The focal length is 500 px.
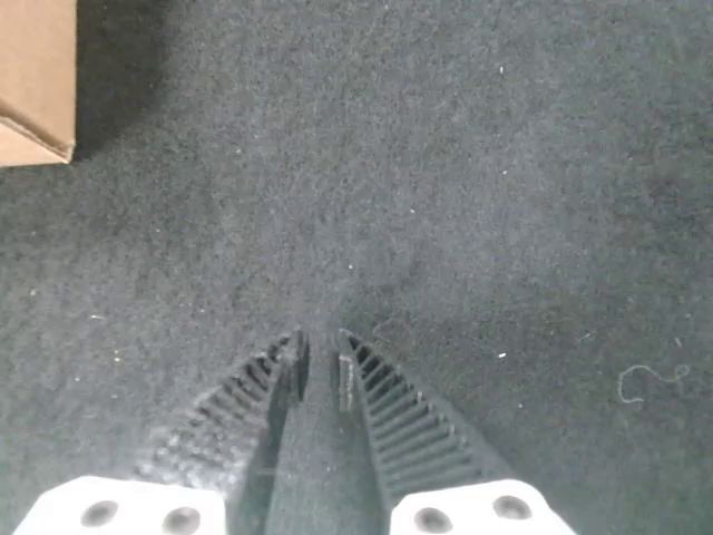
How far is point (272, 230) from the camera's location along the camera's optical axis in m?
0.153

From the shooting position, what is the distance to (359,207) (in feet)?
0.500

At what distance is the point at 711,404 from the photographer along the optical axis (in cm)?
14.3

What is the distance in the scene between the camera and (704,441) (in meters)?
0.142

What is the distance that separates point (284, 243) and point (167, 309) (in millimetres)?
40

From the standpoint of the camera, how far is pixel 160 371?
0.494 feet

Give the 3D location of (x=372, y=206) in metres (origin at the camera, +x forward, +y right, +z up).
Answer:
(0.152, 0.007, 0.016)

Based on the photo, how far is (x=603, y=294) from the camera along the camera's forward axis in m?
0.147

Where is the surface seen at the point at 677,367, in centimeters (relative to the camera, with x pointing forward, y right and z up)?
(14.5, 9.4, -3.0)

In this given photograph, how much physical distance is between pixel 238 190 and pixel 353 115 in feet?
0.137

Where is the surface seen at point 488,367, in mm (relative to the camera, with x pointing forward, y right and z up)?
(147, 40, -31)

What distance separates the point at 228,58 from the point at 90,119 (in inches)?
1.85

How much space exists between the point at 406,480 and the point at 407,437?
10 mm

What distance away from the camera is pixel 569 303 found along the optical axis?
147mm

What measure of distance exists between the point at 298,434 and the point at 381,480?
6.4 centimetres

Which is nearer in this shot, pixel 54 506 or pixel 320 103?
pixel 54 506

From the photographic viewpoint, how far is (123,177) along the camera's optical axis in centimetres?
15.6

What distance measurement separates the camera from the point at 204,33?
159 mm

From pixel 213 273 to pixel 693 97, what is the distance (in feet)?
0.500

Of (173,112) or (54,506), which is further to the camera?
(173,112)
